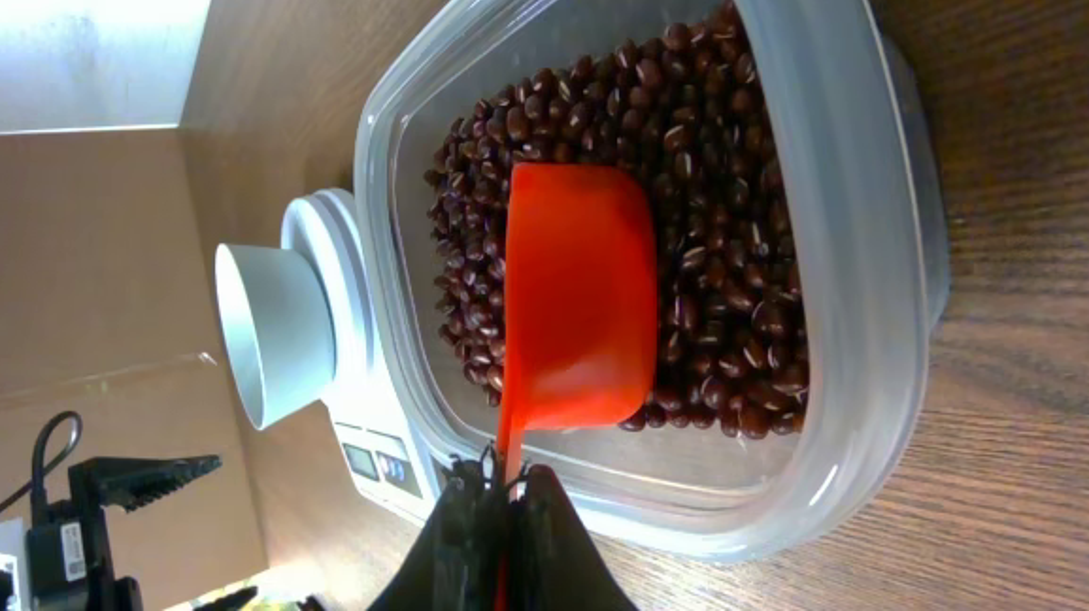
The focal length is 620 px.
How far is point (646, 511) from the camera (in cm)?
11.3
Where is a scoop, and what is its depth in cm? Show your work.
Position in the image: (582, 236)
Edges: (575, 426), (587, 166)
Apparent span = √((587 − 575)² + (426 − 166)²) = 260 px
True span ≈ 5.8 cm
Depth = focal length × true span ÷ apparent span = 620 × 5.8 ÷ 260 = 13.8 cm
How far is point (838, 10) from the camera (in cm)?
7.6
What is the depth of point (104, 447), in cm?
100.2
